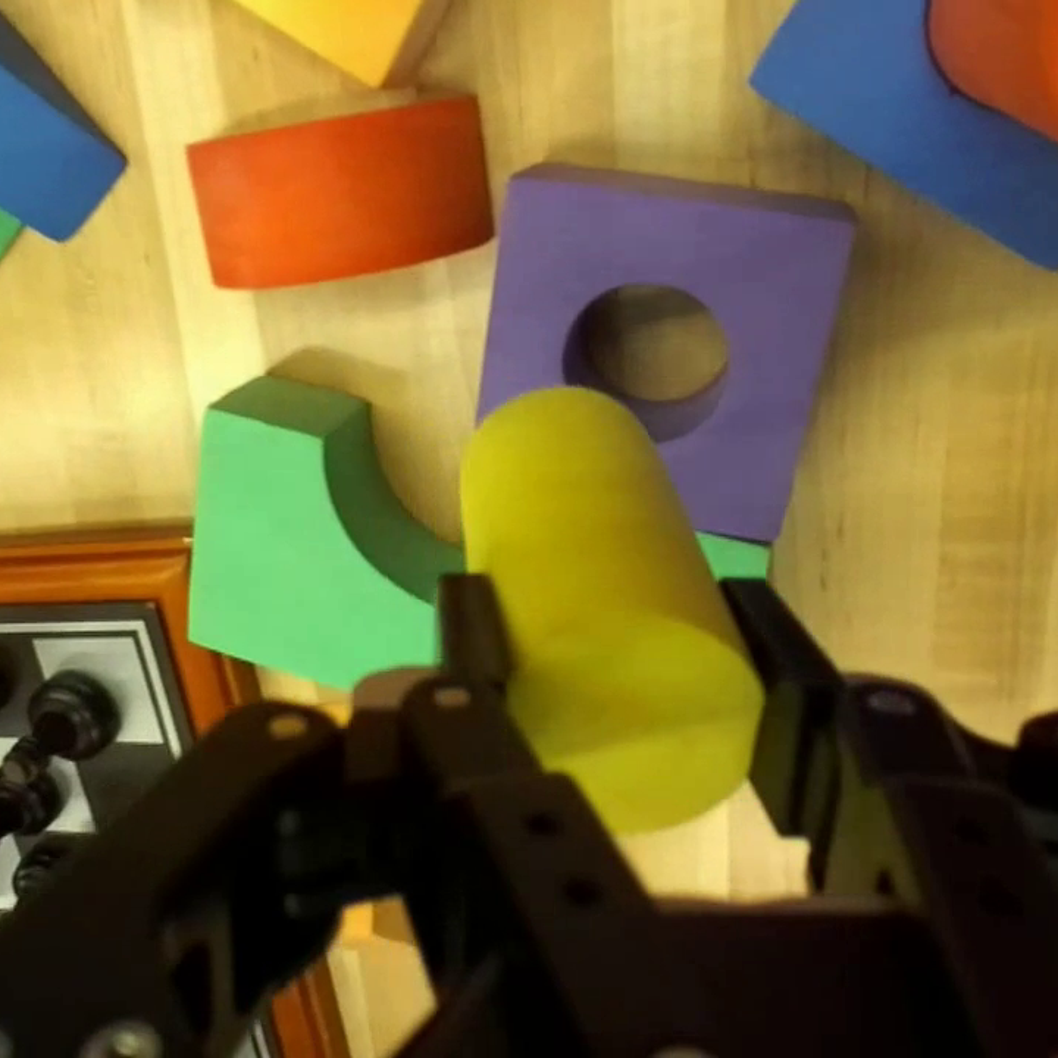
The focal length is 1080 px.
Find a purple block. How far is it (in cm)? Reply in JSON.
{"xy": [606, 229], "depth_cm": 24.1}
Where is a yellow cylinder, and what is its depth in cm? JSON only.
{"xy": [638, 695], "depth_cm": 14.0}
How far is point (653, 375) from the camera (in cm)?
28.8
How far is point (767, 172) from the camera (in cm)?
26.2
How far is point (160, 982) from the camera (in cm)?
8.4
